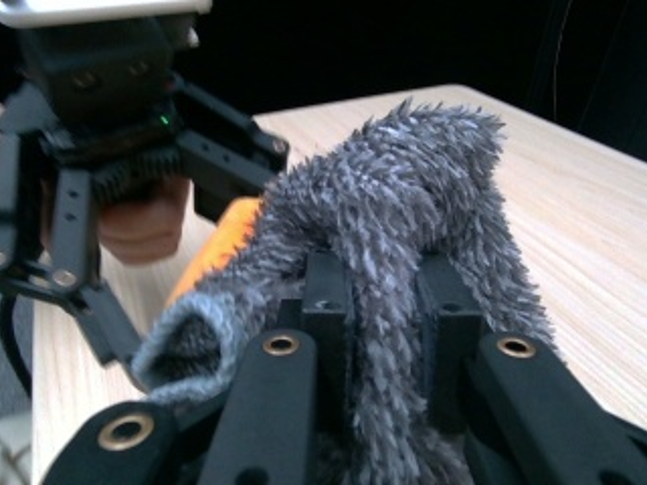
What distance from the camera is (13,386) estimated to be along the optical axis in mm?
1052

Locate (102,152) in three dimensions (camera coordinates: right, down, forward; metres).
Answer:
(-0.087, -0.035, 0.173)

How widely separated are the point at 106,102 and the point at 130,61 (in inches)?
0.81

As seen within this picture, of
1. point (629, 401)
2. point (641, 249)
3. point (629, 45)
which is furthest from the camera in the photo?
point (629, 45)

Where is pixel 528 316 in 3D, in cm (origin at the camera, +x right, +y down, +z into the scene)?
(4.5, 1.6, 9.6)

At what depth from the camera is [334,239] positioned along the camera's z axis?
9.0 centimetres

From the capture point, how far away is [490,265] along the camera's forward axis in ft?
0.313

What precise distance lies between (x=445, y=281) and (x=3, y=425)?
397mm

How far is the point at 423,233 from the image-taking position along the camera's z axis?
89mm

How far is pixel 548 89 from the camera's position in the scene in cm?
139.4

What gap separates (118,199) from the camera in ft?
0.672

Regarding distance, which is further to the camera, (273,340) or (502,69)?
(502,69)

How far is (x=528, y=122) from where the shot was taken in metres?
0.577

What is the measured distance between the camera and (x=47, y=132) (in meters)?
0.167

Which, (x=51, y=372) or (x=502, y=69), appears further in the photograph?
(x=502, y=69)

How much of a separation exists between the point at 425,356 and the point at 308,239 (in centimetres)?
3.4

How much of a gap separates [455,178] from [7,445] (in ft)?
1.232
